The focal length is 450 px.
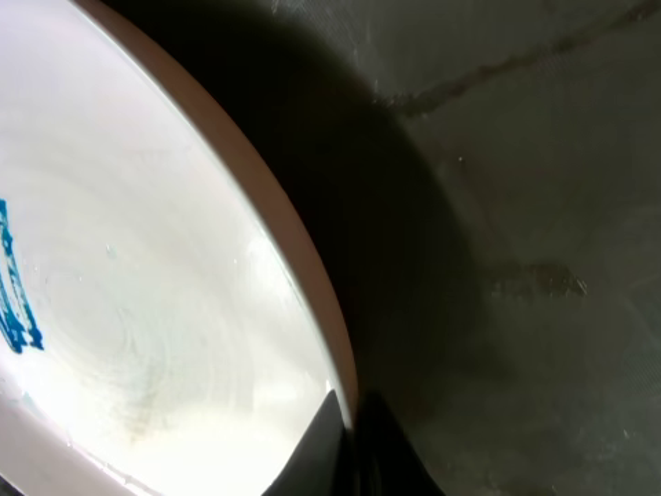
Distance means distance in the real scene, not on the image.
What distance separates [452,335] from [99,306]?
0.345 feet

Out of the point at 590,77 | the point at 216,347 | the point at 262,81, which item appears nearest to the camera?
the point at 590,77

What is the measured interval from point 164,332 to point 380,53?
9.6cm

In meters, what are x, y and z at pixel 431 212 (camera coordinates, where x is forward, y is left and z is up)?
(0.087, -0.020, 0.007)

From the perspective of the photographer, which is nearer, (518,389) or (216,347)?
(518,389)

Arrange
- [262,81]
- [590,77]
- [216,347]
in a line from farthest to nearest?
[216,347] > [262,81] > [590,77]

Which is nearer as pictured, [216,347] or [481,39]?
[481,39]

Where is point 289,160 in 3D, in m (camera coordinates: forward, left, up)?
(0.095, 0.008, 0.018)

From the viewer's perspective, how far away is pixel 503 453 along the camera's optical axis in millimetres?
106

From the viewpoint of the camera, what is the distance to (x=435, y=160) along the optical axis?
82mm

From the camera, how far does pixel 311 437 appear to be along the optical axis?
0.232 ft

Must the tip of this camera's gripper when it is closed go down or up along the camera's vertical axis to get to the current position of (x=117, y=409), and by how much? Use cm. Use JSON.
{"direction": "down", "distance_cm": 2.2}

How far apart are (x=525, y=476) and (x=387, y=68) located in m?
0.099

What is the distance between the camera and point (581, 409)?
9.2 cm

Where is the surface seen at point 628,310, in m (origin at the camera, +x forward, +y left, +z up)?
(0.080, -0.055, -0.012)

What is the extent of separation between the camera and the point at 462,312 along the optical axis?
0.094 metres

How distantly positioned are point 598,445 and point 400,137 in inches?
3.13

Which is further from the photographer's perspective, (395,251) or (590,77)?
(395,251)

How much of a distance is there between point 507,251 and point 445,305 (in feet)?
0.060

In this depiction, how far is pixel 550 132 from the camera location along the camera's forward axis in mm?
73

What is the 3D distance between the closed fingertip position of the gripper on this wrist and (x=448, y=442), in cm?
3.3

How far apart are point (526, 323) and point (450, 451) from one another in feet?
0.145

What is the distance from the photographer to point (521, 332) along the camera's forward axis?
0.090 metres

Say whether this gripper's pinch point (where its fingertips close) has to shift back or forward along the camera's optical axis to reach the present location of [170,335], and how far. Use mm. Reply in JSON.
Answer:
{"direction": "forward", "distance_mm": 34}

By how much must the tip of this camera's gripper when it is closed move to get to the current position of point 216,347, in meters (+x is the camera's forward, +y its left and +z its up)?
(0.027, 0.036, 0.008)

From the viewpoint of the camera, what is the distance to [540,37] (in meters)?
0.068

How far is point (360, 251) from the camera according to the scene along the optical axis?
97mm
